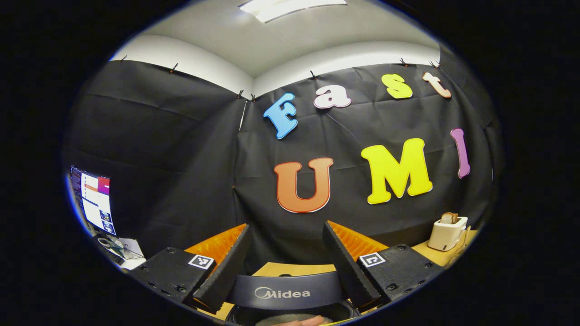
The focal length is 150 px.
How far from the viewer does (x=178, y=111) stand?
23.08 inches

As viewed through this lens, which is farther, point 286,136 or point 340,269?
point 286,136

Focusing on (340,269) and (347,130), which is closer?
(340,269)

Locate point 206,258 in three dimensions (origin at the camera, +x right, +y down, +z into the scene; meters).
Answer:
(-0.051, 0.069, 0.063)

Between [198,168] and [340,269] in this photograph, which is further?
[198,168]

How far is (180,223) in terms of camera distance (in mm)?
512

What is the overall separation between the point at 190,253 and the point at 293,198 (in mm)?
575

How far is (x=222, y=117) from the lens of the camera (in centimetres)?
82.7

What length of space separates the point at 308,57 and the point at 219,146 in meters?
1.452

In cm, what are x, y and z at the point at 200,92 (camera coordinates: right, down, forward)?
(-55.3, -52.3, 70.1)

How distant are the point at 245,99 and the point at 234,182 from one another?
74.9cm

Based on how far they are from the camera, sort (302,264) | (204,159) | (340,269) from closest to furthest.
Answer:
(340,269) < (302,264) < (204,159)

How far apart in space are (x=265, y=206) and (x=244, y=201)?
5.41 inches

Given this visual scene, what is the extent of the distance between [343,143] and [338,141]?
27 millimetres

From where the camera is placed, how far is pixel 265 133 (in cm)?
82.9

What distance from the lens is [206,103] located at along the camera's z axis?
733mm

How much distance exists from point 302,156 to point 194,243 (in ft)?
2.487

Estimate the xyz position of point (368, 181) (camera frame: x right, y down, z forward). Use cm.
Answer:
(32.5, 8.0, 51.2)

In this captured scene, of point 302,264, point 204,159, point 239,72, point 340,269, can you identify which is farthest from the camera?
point 239,72

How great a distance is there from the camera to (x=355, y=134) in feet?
1.896

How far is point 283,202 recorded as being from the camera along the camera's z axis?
634mm

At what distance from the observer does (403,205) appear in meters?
0.417

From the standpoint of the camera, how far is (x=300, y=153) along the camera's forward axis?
678 mm
